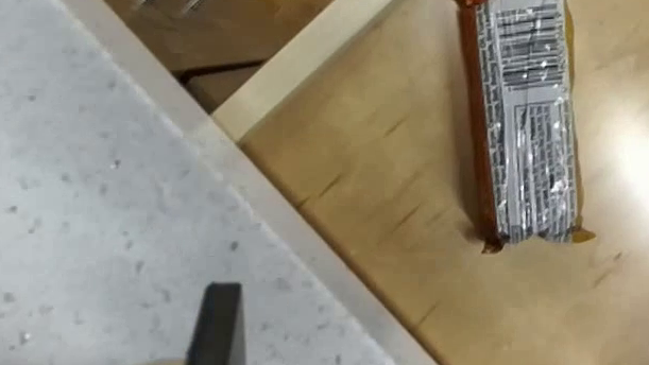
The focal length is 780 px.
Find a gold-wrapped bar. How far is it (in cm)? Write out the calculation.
Pixel: (528, 104)
Endpoints: (469, 108), (571, 94)
Apparent span = sqrt((571 - 469)**2 + (108 - 94)**2) = 103 px
Real span ~ 4.0 cm
Distance = focal length * real span / apparent span = 780 * 4.0 / 103 = 30.3 cm
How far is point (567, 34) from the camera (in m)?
0.306
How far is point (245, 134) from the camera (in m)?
0.263
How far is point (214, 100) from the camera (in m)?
0.397
